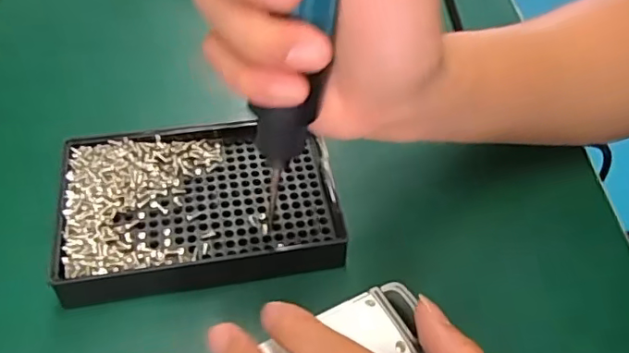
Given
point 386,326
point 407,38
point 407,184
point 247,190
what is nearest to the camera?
point 407,38

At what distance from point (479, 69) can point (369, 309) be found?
4.57 inches

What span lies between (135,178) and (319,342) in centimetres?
14.8

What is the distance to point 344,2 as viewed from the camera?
0.637ft

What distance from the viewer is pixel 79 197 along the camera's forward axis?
0.908 ft

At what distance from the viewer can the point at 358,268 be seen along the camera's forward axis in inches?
11.81

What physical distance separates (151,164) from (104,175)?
0.079 feet

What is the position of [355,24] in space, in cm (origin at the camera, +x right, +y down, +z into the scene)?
(1.4, -5.3, 19.4)

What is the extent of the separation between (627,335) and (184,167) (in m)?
0.239

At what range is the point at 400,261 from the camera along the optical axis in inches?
12.04

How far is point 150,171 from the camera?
296 mm

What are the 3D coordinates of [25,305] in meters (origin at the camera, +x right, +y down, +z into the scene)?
(-0.137, 0.061, 0.262)

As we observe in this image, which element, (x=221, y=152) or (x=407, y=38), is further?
(x=221, y=152)

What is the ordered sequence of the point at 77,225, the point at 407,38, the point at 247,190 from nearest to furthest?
the point at 407,38 < the point at 77,225 < the point at 247,190

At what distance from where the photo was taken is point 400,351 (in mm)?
234

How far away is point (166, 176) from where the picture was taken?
29.6cm

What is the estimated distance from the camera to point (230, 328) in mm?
215

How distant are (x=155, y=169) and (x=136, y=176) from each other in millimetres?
11

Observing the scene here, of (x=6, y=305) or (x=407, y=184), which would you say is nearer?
(x=6, y=305)

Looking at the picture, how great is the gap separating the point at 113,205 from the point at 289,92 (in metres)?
0.130

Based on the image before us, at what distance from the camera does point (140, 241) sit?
27.1cm

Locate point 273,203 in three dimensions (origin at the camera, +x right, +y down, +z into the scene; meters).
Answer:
(-0.022, 0.014, 0.290)

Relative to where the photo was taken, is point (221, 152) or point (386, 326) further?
point (221, 152)
